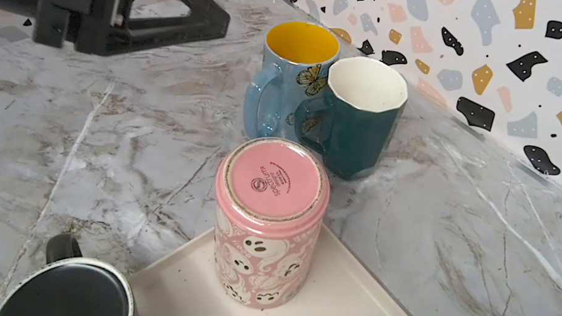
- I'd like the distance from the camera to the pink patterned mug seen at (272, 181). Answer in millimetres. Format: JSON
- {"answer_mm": 312}
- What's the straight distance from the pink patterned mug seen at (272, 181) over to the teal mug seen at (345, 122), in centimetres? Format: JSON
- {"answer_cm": 13}
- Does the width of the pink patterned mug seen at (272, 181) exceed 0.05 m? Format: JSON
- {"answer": true}
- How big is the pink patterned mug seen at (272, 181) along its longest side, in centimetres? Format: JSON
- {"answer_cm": 13}
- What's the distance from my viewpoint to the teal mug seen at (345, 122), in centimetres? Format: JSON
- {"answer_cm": 41}
